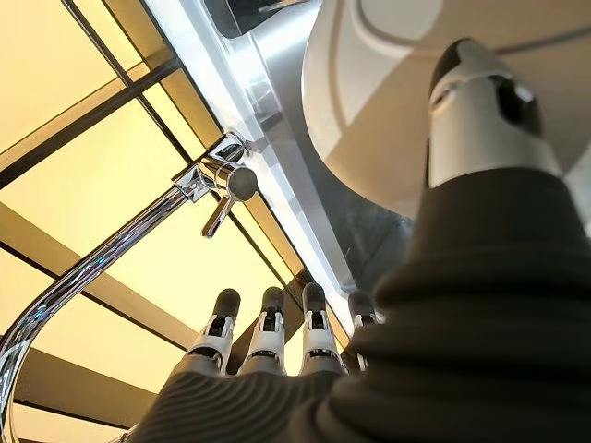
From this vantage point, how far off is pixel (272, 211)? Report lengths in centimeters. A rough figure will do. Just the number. 52
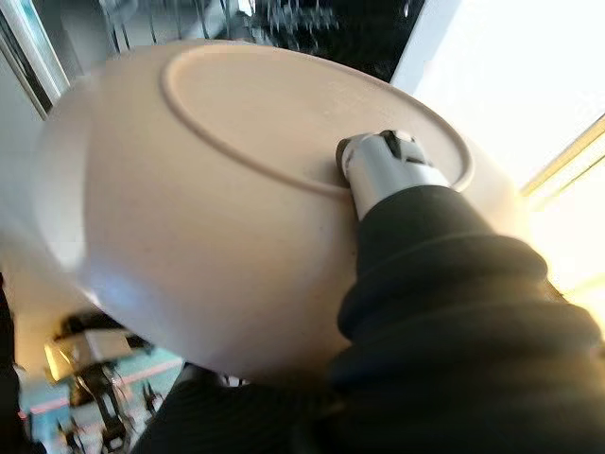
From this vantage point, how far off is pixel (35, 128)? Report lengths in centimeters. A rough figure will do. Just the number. 86
